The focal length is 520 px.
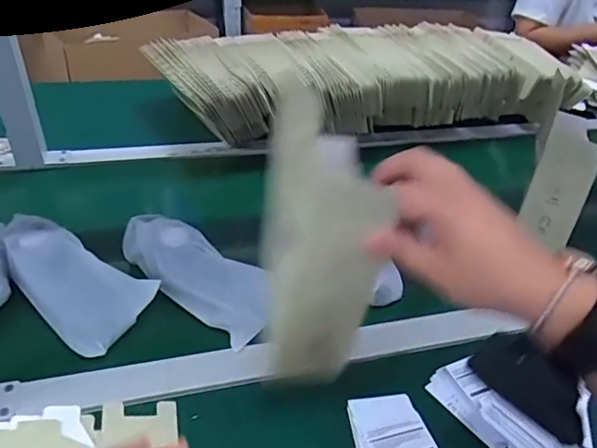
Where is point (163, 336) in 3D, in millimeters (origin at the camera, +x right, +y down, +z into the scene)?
(-138, 116, 543)

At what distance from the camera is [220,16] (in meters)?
2.44

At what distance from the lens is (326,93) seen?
31.52 inches

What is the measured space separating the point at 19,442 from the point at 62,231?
0.751 ft

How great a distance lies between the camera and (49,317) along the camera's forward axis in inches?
20.63

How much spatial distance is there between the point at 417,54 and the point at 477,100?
0.447ft

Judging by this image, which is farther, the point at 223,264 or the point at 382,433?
the point at 223,264

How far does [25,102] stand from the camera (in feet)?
2.38

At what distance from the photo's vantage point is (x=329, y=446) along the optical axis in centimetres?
42.6

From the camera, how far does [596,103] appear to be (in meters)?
1.04

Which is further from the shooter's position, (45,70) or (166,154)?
(45,70)

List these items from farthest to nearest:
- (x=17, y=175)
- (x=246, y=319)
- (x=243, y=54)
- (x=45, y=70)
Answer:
(x=45, y=70) > (x=243, y=54) > (x=17, y=175) > (x=246, y=319)

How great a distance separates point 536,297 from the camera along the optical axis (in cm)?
28.7

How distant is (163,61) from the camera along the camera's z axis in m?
0.86

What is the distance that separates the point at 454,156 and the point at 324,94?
29.3cm

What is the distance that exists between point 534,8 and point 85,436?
1523 millimetres

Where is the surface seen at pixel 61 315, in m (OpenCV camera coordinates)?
(-0.227, 0.088, 0.513)

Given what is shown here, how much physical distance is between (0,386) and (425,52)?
2.709ft

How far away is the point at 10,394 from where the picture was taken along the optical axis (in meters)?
0.46

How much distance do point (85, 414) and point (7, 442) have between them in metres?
0.06

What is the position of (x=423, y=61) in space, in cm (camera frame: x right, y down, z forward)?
(22.1, -28.6, 91.0)

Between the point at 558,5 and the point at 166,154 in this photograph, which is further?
the point at 558,5

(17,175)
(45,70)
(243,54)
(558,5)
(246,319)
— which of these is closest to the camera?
(246,319)
